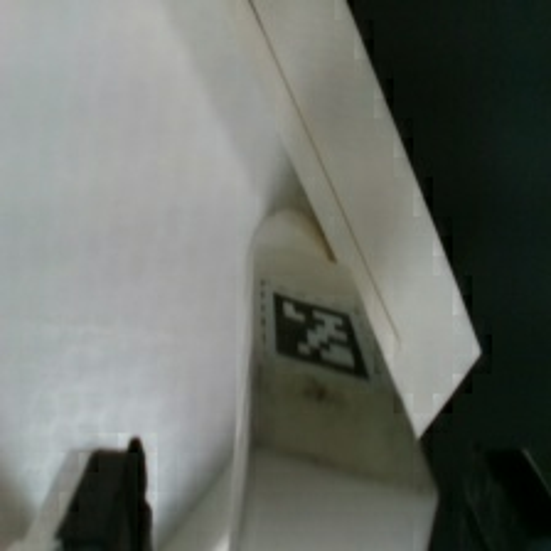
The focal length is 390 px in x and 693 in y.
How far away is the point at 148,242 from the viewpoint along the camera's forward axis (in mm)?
147

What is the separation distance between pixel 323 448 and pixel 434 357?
0.263ft

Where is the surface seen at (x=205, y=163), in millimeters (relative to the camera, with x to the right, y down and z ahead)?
(-27, -22, 143)

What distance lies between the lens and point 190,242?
148mm

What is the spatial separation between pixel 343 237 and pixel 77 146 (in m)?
0.095

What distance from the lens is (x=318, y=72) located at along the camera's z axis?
4.43 inches

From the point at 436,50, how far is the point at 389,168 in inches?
1.70

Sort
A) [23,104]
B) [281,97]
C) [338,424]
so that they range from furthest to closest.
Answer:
[23,104] → [281,97] → [338,424]

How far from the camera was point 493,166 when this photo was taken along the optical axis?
150 mm

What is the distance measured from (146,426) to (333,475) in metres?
0.117

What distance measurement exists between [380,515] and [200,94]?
0.104m

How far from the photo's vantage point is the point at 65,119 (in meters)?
0.137

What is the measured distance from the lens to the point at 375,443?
7.0cm

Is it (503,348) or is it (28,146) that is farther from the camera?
(503,348)

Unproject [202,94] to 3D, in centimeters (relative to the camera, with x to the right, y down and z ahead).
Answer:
(-2.7, -3.5, 13.8)

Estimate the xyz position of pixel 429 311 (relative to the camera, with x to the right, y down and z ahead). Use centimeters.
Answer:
(4.9, 0.7, 12.8)

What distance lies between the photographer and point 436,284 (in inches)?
4.98

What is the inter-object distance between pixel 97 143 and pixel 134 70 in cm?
2.0

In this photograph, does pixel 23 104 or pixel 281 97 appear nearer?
pixel 281 97

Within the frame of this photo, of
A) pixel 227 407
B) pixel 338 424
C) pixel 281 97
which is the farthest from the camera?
pixel 227 407

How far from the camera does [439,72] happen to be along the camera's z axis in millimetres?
143

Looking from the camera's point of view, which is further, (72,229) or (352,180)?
(72,229)

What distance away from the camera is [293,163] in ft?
0.391
